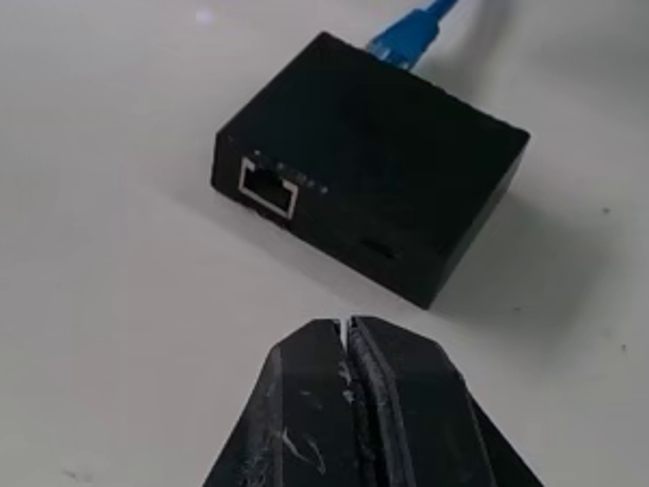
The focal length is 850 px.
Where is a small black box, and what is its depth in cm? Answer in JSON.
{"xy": [387, 173], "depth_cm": 18.1}
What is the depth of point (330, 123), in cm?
18.8
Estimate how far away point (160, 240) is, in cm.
18.7
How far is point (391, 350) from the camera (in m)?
0.08
